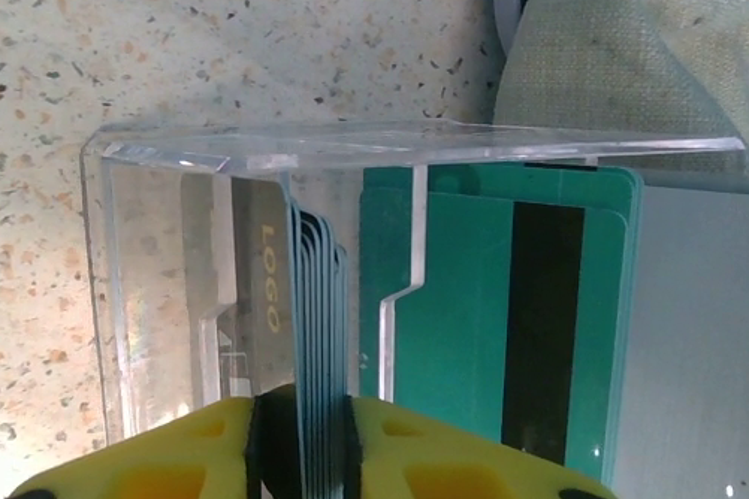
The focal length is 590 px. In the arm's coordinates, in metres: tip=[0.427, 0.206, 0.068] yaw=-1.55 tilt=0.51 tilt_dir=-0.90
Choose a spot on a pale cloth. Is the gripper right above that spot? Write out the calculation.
Pale cloth: at (645, 29)
Going straight down, the gripper lands at: (302, 428)
Offset right in the picture ≈ 0.083 m
Offset up in the picture ≈ 0.066 m
Picture right, in the arm's axes = (cos(yaw), sin(yaw)) = (cos(-1.55), sin(-1.55)) = (0.021, -1.000)
Picture up, in the arm's axes = (-sin(yaw), cos(yaw)) = (1.000, 0.021)
Move = offset right · picture right + offset up · picture up = 0.083 · (0.021, -1.000) + 0.066 · (1.000, 0.021) = (0.068, -0.082) m
New position = tip + move = (0.427, 0.206) + (0.068, -0.082) = (0.495, 0.124) m
Distance to move = √(0.068² + (-0.082)²) = 0.107 m
Lined up (within 0.02 m)? 0.107 ≥ 0.02, so no
